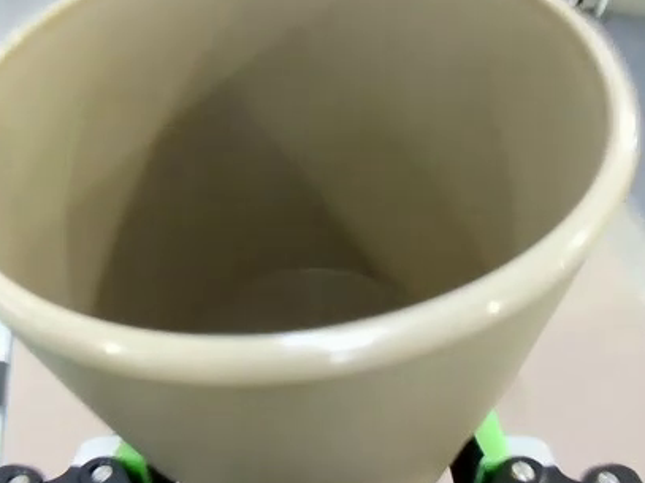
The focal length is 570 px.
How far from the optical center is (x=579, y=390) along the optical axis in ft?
1.478

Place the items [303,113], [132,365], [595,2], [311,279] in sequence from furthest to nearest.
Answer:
[595,2]
[311,279]
[303,113]
[132,365]

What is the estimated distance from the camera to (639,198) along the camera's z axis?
1.989 meters

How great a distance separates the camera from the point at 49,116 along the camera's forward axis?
0.088m

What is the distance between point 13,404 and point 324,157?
40.5cm

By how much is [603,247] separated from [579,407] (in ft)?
0.673

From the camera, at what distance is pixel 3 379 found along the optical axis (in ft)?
1.812

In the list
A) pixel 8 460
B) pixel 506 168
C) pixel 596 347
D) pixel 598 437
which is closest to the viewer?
pixel 506 168

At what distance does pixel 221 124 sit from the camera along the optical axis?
0.391ft

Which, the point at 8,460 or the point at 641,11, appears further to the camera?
the point at 641,11

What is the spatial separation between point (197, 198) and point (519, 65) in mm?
75

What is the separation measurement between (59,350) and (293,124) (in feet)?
0.279

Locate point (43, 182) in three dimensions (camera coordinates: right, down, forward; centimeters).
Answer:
(-4.7, -1.0, 8.9)

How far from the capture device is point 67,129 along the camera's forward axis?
0.093 m

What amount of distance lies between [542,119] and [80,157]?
0.263ft

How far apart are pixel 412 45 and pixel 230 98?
39 mm

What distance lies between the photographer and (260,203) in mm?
136

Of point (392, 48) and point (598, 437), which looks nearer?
point (392, 48)

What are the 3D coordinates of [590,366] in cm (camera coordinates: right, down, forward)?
(23.8, 11.3, 46.7)

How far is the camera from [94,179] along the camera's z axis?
0.337 feet

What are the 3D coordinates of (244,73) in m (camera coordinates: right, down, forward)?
(-0.016, -0.034, 0.113)

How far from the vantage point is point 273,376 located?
0.151 feet

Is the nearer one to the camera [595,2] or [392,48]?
[392,48]
